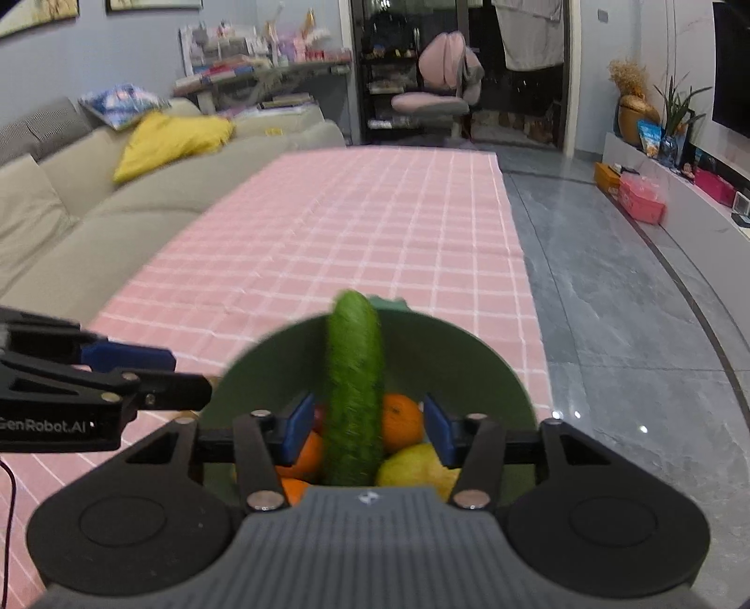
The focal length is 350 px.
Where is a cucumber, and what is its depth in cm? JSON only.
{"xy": [352, 434], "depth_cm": 19.5}
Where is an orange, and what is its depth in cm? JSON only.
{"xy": [402, 417], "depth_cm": 22.9}
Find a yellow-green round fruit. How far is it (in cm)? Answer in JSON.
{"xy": [415, 466], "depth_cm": 17.7}
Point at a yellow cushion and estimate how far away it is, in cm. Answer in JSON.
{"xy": [160, 140], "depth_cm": 103.2}
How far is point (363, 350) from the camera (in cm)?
20.9
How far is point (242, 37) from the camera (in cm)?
156.3
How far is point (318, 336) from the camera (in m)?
0.247
